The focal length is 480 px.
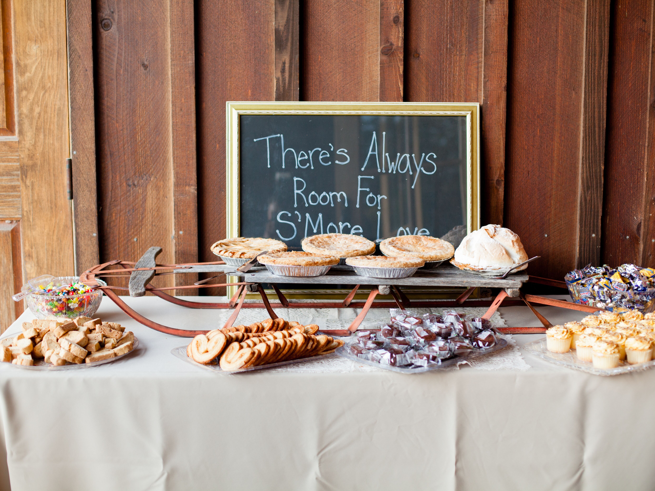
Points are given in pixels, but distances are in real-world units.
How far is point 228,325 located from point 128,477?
0.58 metres

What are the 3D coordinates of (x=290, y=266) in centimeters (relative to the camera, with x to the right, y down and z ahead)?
(-14, 8, 183)

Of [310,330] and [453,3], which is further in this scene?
[453,3]

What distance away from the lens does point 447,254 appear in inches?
80.3

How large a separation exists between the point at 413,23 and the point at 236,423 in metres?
2.01

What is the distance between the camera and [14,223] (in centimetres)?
250

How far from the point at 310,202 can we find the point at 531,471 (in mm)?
1484

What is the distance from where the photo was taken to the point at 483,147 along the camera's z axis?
2427 millimetres

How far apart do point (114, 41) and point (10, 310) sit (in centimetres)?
147

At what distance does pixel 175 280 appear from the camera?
2578mm

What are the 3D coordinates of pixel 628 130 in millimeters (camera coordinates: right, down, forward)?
(1534, -587, 2412)

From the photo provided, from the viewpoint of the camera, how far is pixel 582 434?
1555 millimetres

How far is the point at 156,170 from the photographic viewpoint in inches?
97.4

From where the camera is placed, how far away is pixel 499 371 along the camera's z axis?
1560 millimetres

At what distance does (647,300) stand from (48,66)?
2925 mm

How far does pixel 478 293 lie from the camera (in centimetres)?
243

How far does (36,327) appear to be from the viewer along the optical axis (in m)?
1.73

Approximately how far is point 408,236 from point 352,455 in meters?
1.04

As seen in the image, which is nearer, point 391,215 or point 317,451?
point 317,451

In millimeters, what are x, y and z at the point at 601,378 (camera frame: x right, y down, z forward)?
(891, 434, 1540)

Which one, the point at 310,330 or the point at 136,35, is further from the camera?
the point at 136,35
